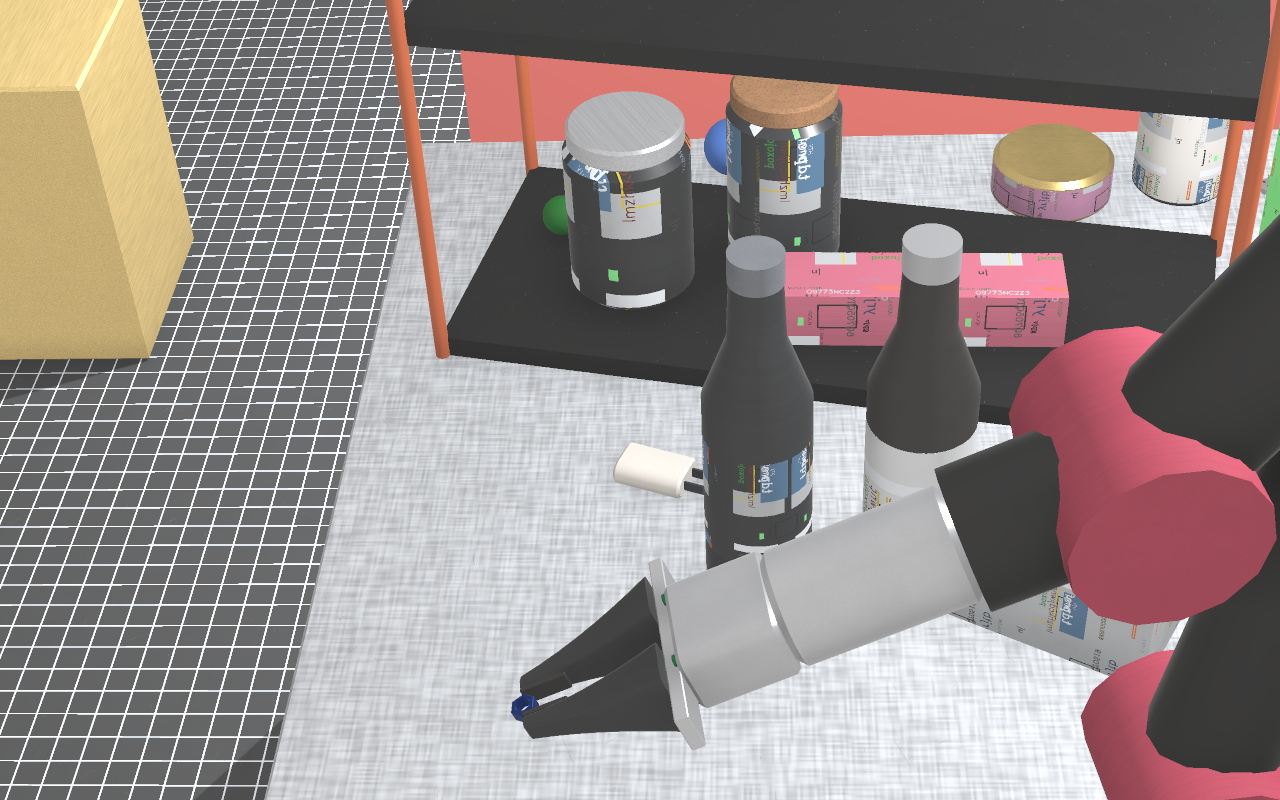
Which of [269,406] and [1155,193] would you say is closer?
[1155,193]

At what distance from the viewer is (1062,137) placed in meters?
1.408

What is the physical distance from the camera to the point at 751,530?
1.063 m

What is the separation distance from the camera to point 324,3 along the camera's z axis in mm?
3089

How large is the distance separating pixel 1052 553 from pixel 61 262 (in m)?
1.810

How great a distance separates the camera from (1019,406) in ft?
2.501

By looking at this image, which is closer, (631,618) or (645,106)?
(631,618)

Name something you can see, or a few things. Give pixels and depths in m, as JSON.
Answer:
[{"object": "can", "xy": [1052, 172], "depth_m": 1.374}, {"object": "jar", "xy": [784, 162], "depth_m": 1.262}]

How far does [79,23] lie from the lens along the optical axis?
89.45 inches

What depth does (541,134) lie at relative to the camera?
1.842 m

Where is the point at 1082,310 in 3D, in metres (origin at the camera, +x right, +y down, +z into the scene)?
(0.290, -0.059, 1.285)

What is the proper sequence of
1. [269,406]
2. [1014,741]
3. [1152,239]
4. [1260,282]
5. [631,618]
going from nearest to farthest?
[1260,282] < [631,618] < [1014,741] < [1152,239] < [269,406]

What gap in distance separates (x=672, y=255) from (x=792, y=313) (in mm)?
91

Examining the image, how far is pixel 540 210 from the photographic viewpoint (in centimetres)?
140.3

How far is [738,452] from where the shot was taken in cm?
102.9

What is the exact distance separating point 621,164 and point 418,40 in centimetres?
15.7

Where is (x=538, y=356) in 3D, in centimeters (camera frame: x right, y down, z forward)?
(-6.6, -2.8, 128.4)

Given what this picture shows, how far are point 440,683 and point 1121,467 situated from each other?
19.35 inches
